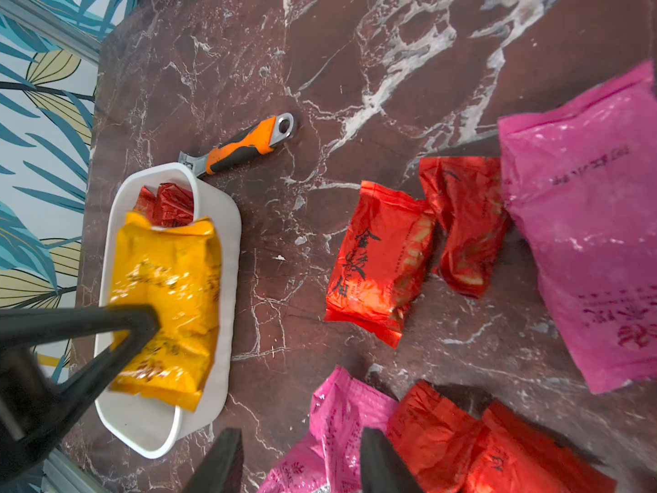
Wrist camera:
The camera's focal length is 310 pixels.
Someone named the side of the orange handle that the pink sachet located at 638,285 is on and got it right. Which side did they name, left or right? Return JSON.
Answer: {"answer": "right"}
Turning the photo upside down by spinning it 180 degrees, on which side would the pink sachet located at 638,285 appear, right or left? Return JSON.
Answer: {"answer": "left"}
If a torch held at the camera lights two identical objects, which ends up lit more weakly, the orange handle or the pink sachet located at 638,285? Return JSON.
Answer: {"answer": "the orange handle"}
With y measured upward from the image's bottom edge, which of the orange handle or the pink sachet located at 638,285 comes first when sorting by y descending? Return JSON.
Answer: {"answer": "the orange handle"}
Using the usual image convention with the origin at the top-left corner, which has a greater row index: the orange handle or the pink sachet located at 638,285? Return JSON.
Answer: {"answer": "the pink sachet"}
